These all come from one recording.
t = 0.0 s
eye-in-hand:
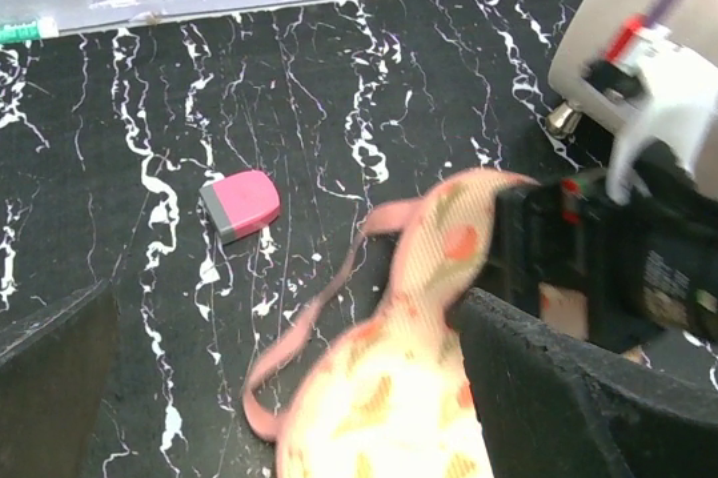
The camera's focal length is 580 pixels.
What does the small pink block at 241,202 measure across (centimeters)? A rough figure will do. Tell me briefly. Somewhere near 5 cm.
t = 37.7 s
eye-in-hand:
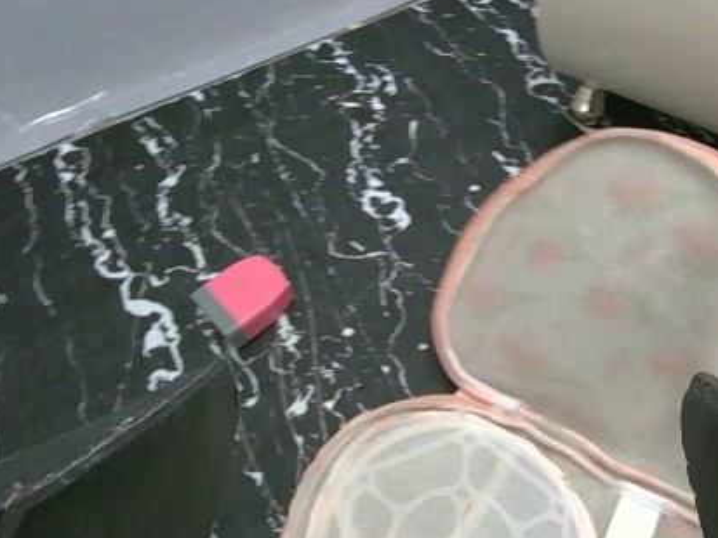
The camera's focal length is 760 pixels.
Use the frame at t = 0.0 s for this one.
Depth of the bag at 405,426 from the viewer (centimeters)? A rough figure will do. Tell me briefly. Looks like 33 cm.
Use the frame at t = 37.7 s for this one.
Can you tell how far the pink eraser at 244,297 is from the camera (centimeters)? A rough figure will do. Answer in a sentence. It's 46 cm away.
